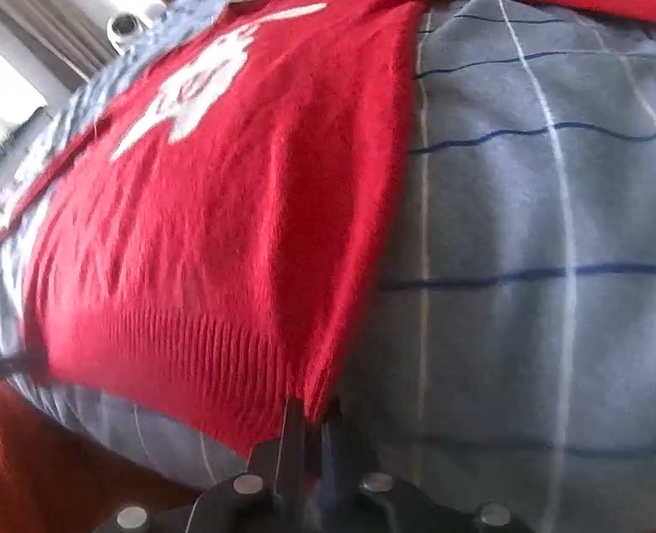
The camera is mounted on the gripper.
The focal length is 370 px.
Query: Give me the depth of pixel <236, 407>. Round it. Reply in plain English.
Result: Close to 13 centimeters.
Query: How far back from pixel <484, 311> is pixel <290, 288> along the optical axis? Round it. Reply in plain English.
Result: 2 centimeters.
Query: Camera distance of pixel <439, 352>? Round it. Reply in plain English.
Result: Maybe 11 centimeters.
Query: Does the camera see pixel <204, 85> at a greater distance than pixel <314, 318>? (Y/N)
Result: Y
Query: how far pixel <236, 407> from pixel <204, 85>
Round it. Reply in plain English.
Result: About 23 centimeters.
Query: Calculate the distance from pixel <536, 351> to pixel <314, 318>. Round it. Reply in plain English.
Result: About 7 centimeters.
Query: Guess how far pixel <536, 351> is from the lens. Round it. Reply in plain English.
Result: It's about 9 centimeters away.
